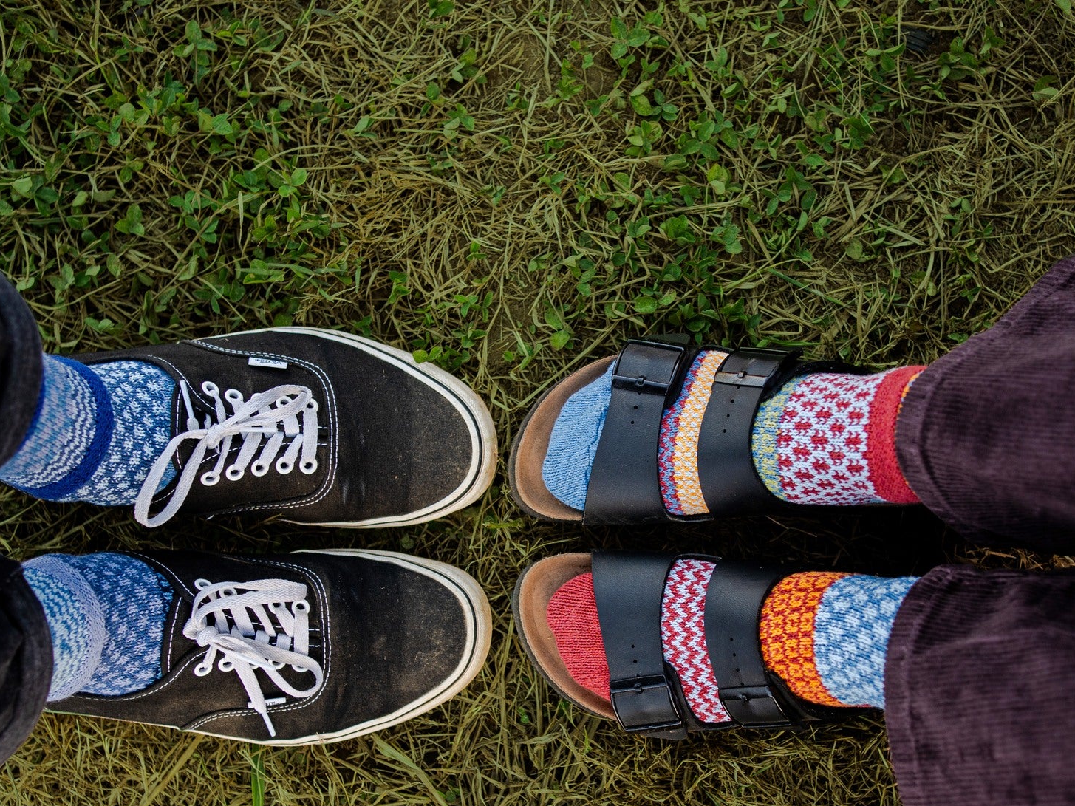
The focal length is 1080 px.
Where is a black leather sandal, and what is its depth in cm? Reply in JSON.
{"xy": [643, 645], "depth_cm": 60.9}
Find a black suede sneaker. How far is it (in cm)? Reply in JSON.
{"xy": [305, 643], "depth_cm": 63.9}
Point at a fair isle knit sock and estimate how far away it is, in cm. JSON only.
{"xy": [783, 441], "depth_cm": 57.5}
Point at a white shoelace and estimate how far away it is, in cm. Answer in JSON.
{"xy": [224, 435], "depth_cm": 62.2}
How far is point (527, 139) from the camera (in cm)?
65.8
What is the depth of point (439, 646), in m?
0.653
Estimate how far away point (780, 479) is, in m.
0.585
